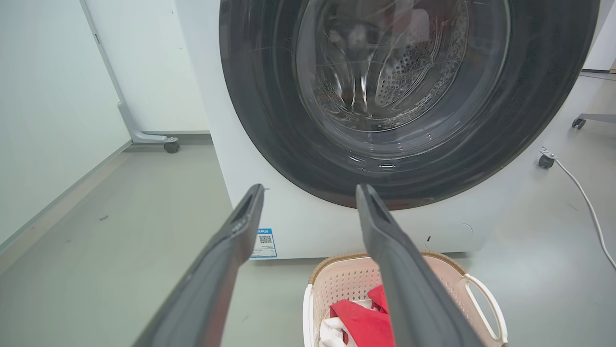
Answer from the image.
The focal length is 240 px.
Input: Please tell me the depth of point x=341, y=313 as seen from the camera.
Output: 439 millimeters.
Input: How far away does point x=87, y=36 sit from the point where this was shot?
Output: 798 millimeters.
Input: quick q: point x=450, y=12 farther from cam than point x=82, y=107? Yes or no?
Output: No.
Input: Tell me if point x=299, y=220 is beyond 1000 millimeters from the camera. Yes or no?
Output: No.
